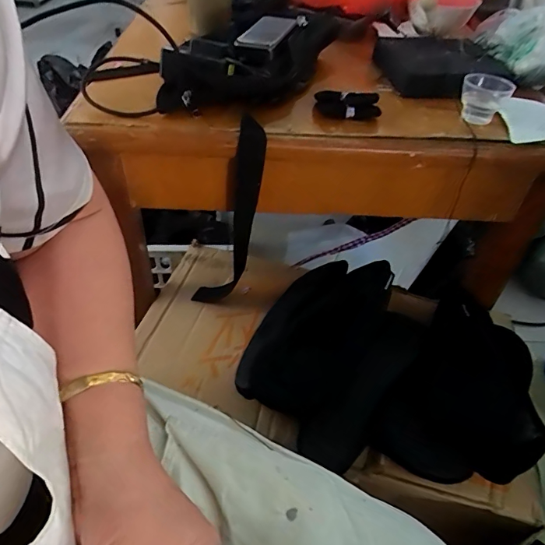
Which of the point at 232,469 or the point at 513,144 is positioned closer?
the point at 232,469

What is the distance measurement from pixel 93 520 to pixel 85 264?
6.29 inches

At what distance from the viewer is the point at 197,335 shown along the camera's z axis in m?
0.628

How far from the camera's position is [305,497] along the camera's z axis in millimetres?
323

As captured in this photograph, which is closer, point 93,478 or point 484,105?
point 93,478

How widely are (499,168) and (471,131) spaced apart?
54 millimetres

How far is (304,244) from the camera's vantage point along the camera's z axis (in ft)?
3.772

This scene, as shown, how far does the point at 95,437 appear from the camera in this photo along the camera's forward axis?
247mm

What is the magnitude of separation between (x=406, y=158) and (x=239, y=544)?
0.407m

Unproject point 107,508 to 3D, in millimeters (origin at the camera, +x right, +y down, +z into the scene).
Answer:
(-87, 125, 230)

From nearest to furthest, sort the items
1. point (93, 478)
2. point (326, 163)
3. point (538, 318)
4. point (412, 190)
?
point (93, 478), point (326, 163), point (412, 190), point (538, 318)

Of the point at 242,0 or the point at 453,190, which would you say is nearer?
the point at 453,190

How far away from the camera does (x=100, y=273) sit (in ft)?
1.021

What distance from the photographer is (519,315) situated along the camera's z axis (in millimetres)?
1078

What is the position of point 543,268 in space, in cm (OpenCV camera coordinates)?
(69.5, -0.9, 111.7)

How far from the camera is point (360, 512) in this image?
332 mm

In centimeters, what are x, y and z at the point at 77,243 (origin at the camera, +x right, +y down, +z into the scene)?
(-13.8, -2.1, 30.8)

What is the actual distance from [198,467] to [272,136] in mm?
335

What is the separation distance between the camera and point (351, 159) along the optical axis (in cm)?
48.0

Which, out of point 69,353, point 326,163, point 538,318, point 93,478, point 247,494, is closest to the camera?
point 93,478

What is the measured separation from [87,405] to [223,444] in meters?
0.139

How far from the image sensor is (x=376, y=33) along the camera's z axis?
2.243 feet

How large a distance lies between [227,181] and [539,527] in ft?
1.737
